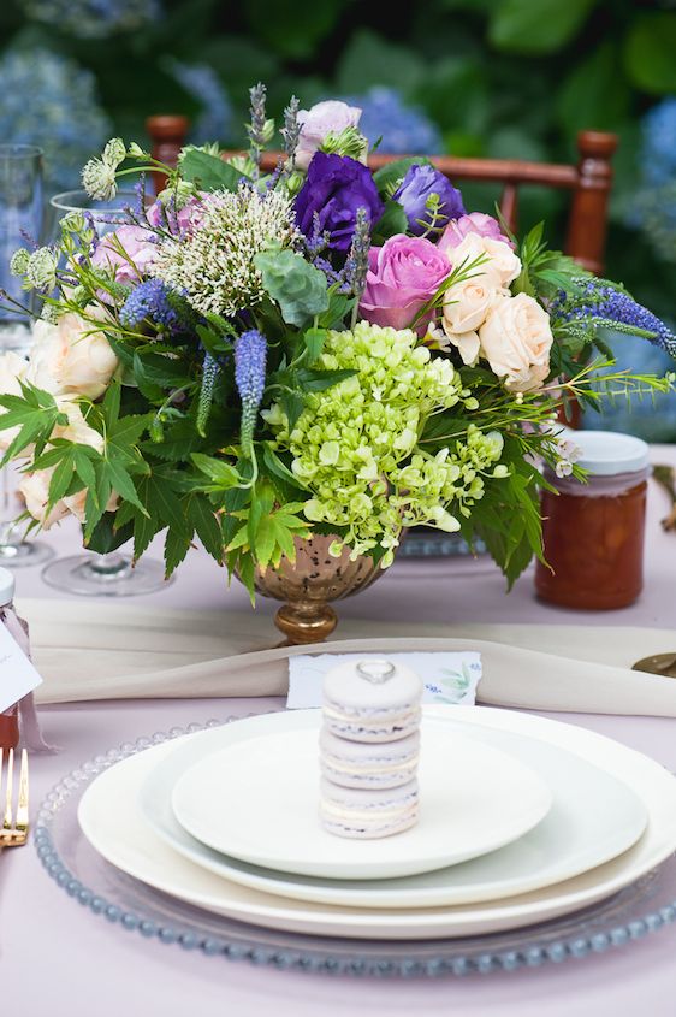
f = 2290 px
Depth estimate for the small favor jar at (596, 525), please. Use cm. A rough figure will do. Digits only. 132
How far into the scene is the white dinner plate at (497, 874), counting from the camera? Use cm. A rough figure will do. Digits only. 96
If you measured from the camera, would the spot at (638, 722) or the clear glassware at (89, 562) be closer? spot at (638, 722)
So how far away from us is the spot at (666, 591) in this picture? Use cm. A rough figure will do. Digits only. 137
